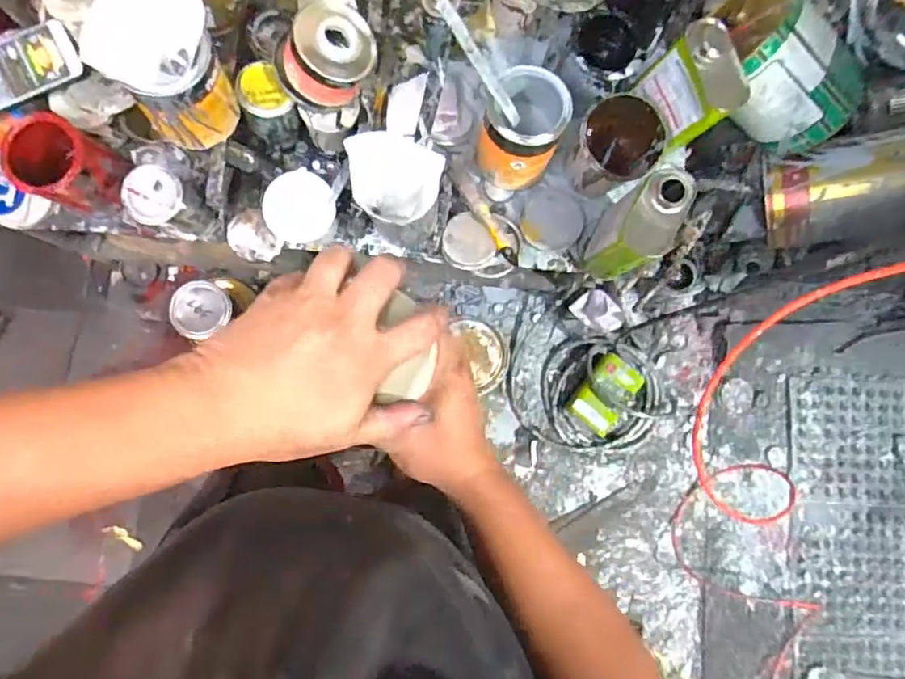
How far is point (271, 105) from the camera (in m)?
0.738
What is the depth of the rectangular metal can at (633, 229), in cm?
76.1
